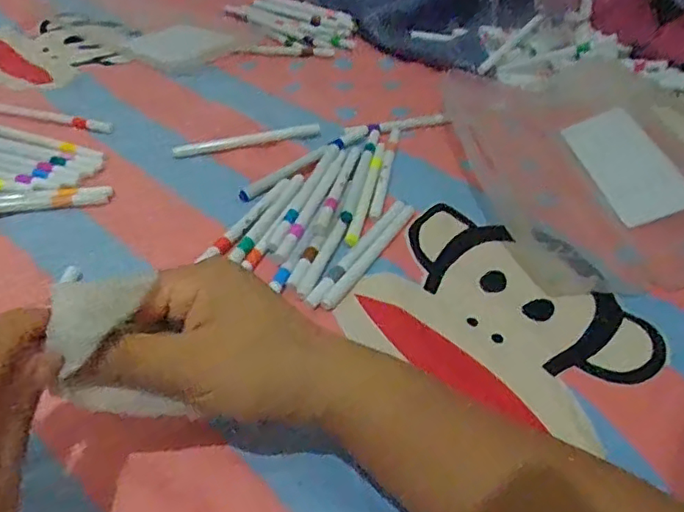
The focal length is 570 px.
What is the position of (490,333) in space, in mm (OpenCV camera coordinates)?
(96, 50, 361)

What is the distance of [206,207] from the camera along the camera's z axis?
44.5cm

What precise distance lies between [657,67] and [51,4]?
76.1cm

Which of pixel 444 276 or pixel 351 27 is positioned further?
pixel 351 27

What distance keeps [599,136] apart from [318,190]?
10.02 inches

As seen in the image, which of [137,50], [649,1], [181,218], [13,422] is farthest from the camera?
[649,1]

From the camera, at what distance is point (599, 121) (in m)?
0.51

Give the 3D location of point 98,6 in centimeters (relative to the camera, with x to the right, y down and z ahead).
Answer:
(-31.7, -32.6, 75.8)

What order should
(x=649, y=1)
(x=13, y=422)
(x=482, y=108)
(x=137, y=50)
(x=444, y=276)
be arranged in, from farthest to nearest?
1. (x=649, y=1)
2. (x=137, y=50)
3. (x=482, y=108)
4. (x=444, y=276)
5. (x=13, y=422)

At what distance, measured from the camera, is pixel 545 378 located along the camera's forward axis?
0.34 meters

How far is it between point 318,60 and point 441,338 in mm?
413

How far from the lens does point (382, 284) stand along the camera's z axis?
0.39 m

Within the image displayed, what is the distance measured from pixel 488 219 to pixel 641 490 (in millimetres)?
219

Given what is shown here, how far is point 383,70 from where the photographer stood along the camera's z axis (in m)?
0.65

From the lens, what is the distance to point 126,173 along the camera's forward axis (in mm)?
477

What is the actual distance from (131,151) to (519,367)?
14.35 inches

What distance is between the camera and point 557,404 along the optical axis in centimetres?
32.5

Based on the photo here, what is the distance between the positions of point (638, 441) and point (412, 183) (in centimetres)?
25.3

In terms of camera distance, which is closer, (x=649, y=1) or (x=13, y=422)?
(x=13, y=422)

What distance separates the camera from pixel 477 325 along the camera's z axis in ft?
1.20

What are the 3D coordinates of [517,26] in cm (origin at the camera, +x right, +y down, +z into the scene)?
(20.0, -26.3, 63.9)

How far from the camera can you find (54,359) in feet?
0.74
